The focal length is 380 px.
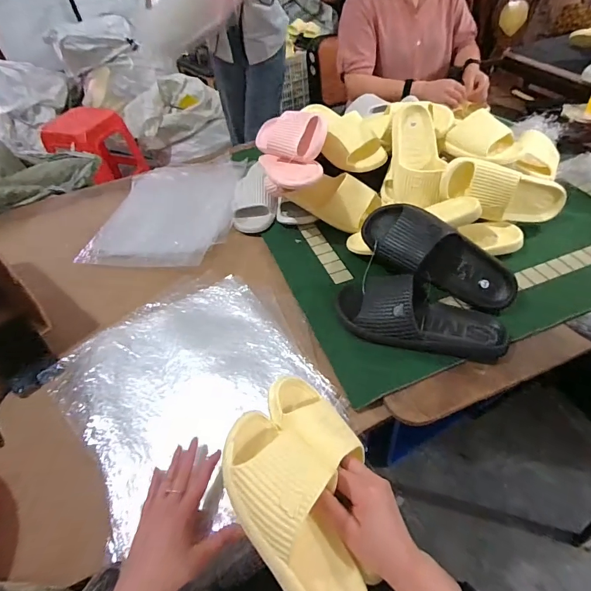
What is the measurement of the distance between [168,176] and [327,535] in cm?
98.9

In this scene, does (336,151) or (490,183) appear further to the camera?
(336,151)

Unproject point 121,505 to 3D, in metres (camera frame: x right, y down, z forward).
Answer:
(-0.225, 0.272, 0.503)

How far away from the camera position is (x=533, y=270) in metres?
0.734

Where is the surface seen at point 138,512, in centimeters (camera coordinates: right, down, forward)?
(-20.0, 27.8, 49.7)

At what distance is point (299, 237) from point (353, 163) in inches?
7.99

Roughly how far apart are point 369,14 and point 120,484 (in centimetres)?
141.5

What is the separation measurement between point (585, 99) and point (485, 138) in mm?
581

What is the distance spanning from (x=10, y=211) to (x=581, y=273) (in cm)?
137.7

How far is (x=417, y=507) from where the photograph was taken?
1106mm

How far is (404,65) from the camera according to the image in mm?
1293

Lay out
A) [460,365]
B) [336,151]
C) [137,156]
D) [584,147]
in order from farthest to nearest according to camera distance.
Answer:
[137,156] → [584,147] → [336,151] → [460,365]

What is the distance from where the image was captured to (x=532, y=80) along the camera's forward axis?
1.279 meters

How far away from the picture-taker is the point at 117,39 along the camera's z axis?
2.301 meters

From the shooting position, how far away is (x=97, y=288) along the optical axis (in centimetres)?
80.8

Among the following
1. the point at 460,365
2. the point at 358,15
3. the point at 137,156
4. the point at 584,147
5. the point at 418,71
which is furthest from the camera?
the point at 137,156

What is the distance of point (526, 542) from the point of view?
3.486 ft

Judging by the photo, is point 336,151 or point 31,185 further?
point 31,185

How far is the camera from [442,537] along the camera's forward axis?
1066mm

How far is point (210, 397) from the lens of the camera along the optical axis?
23.22 inches

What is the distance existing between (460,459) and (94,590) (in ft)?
3.283

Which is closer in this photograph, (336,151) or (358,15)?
(336,151)

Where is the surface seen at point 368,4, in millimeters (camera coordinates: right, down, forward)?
(233, -926, 1169)
